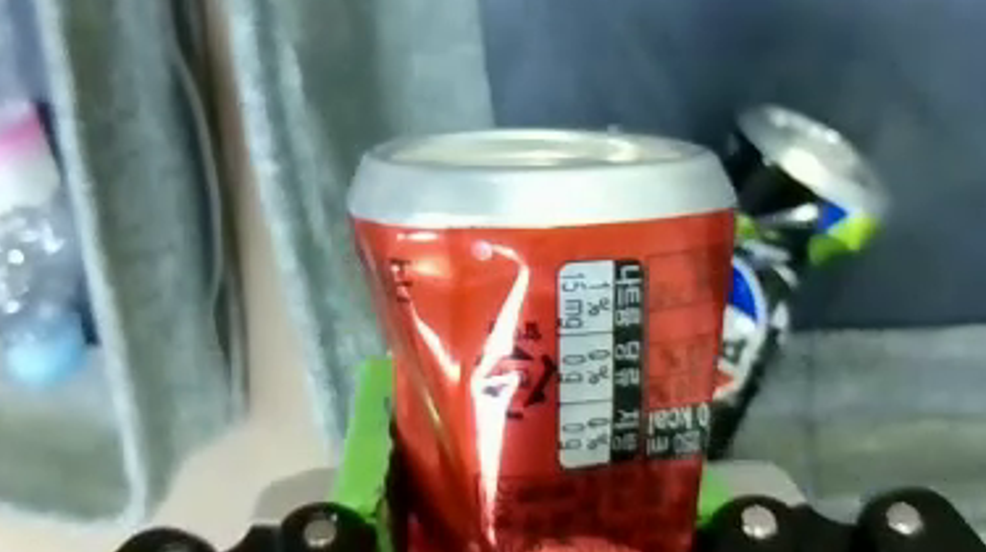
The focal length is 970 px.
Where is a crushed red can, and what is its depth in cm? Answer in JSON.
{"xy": [548, 264], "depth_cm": 10.4}
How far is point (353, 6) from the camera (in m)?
0.273
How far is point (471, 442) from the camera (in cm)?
10.8
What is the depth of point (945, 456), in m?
0.266
